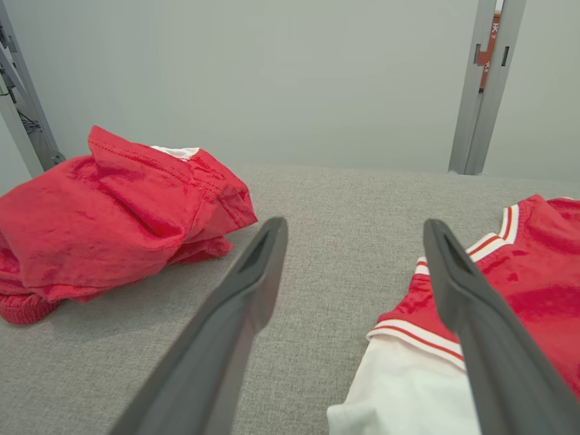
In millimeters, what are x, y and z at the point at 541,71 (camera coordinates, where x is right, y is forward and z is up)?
(470, 561, 275)

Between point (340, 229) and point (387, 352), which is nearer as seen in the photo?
point (387, 352)

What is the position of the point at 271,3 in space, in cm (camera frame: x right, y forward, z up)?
(-3.4, 62.4, 39.5)

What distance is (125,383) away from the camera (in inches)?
8.61

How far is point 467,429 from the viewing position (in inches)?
5.71

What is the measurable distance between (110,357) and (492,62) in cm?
71.4

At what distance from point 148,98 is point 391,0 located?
0.544 meters

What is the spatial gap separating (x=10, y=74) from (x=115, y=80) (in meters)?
0.262

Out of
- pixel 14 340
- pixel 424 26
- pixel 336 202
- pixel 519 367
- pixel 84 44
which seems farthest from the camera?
pixel 84 44

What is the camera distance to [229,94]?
737 millimetres

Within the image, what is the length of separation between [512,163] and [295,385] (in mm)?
695

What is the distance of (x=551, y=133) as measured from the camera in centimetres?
61.1

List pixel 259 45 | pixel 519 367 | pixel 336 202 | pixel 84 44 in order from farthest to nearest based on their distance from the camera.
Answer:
pixel 84 44
pixel 259 45
pixel 336 202
pixel 519 367

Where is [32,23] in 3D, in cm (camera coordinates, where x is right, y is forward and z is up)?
(-53.4, 75.4, 40.5)

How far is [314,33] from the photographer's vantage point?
2.070ft

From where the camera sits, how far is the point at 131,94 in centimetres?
79.0

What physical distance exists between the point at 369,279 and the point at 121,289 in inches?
7.67

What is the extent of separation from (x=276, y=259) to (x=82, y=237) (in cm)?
17.9

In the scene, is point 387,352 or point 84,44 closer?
point 387,352

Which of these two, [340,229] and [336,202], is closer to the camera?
[340,229]

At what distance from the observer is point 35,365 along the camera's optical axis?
0.237 meters

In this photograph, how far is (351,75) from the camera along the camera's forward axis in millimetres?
653

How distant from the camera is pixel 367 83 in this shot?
25.75 inches
